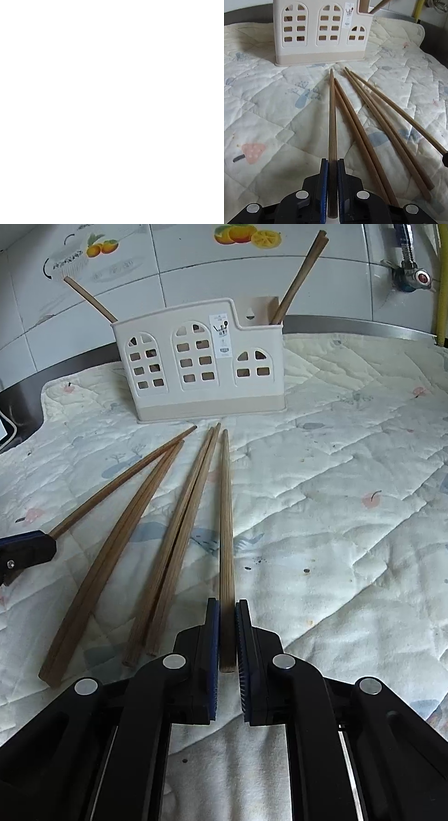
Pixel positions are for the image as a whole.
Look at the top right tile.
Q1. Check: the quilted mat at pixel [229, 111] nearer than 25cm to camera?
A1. yes

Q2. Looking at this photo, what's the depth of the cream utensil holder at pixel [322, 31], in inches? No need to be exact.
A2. 10in

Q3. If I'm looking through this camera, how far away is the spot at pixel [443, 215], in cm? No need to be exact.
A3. 11cm

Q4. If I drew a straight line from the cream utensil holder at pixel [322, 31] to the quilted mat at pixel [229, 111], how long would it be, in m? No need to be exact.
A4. 0.20m

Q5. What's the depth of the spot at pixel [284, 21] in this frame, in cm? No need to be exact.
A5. 23cm

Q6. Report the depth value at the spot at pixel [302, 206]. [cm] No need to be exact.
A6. 7cm

